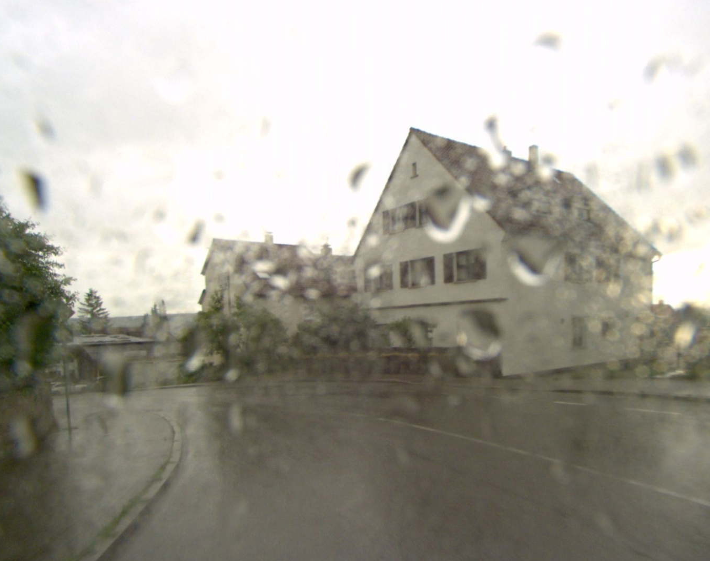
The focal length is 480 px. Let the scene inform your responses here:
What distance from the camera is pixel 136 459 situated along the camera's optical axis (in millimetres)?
7470

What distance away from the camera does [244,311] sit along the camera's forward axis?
32.0 metres

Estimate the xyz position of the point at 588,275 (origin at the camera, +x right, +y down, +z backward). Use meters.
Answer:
(11.28, -0.15, -23.30)

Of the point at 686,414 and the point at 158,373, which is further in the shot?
the point at 158,373

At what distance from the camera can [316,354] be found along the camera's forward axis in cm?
2428

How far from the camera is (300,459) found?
23.5ft

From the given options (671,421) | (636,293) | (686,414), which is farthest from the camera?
(636,293)

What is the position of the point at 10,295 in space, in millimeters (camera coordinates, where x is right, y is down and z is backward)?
(-6640, 331, -9388)

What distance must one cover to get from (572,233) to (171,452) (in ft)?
67.6

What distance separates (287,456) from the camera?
24.3 feet

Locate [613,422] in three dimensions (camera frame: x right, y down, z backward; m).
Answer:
(4.69, 2.57, -8.33)

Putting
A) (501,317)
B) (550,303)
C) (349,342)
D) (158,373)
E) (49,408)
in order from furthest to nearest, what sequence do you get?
(158,373), (349,342), (550,303), (501,317), (49,408)

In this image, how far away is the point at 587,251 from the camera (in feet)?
76.8

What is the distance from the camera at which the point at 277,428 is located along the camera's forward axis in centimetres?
1015

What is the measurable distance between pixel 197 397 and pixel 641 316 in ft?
77.6

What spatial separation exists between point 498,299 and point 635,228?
46.6ft

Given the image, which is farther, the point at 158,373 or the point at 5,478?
the point at 158,373

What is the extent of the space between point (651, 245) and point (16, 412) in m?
30.0

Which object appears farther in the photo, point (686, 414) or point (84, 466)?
point (686, 414)

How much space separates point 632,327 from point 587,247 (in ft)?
20.3

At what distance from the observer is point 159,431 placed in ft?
34.6

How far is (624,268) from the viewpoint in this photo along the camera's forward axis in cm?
2543

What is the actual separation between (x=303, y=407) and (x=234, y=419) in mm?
2049
